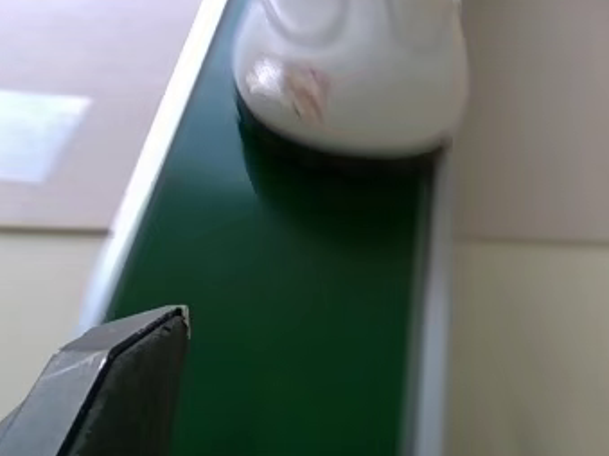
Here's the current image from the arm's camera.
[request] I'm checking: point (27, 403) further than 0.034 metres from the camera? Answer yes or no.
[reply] Yes.
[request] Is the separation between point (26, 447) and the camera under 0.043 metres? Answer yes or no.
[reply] No.
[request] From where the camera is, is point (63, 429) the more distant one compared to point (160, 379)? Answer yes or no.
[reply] No.
